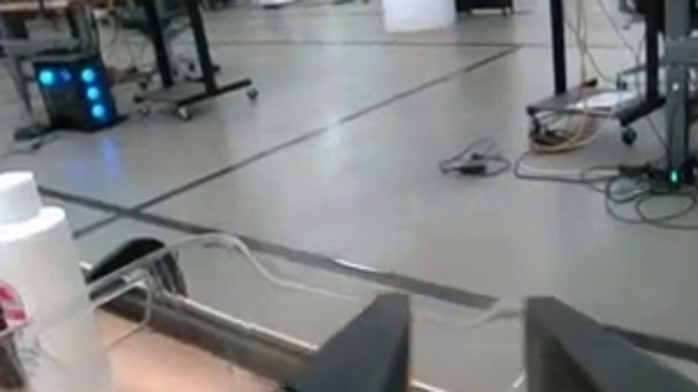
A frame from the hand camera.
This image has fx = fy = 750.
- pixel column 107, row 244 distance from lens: 10.4 ft
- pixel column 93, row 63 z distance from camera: 16.6 ft
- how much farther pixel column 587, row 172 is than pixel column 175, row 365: 8.3 ft
